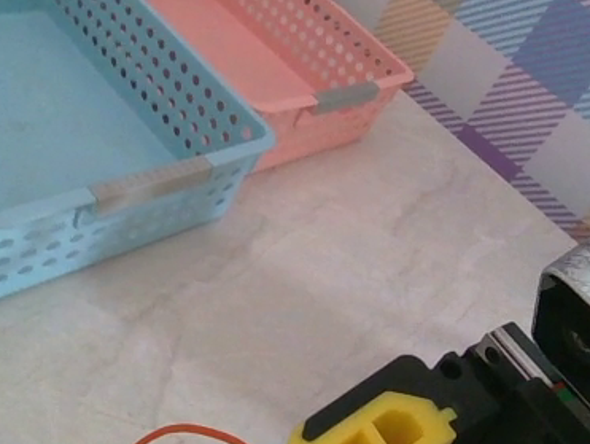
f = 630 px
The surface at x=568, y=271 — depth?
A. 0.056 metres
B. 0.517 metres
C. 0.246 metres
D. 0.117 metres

D.

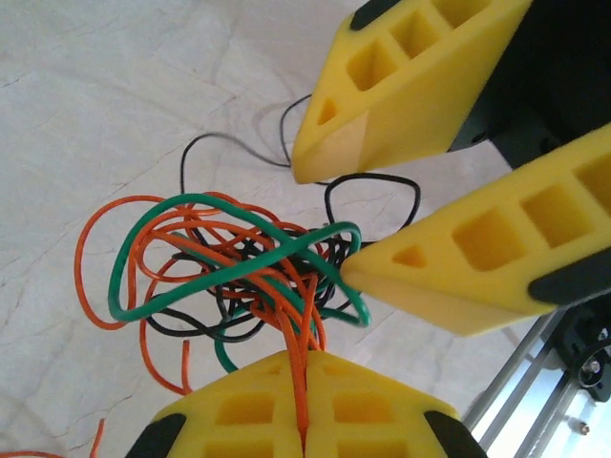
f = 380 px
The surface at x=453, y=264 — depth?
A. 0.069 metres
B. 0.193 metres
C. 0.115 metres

A.

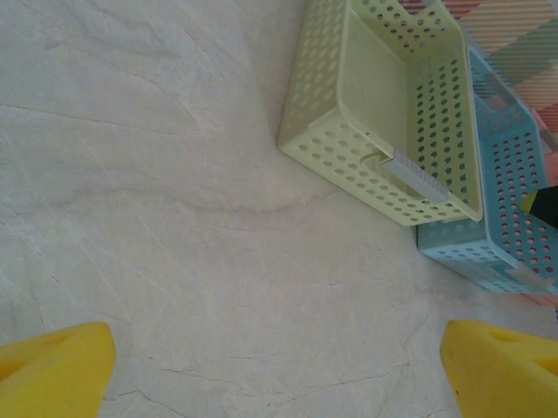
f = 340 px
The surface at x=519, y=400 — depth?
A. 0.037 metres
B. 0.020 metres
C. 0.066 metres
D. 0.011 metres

C.

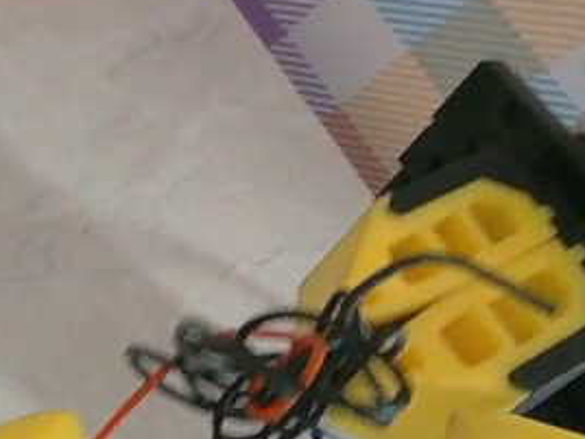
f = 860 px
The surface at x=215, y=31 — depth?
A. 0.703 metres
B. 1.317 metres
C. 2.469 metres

A.

